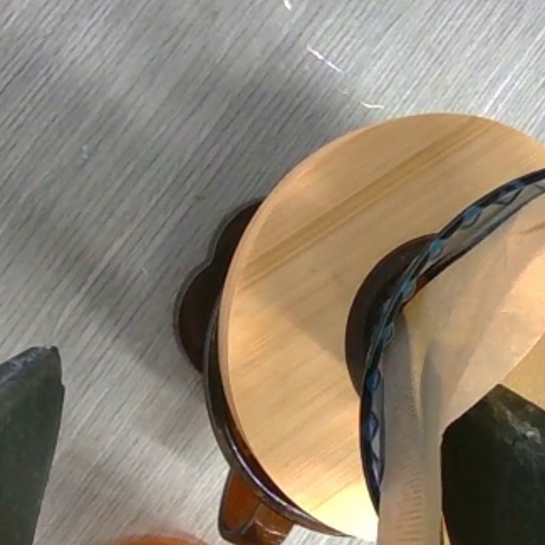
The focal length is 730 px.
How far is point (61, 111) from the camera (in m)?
0.255
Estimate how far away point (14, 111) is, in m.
0.251
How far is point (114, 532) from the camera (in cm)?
27.9
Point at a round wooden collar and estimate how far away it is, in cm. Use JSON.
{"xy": [393, 176], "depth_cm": 19.0}
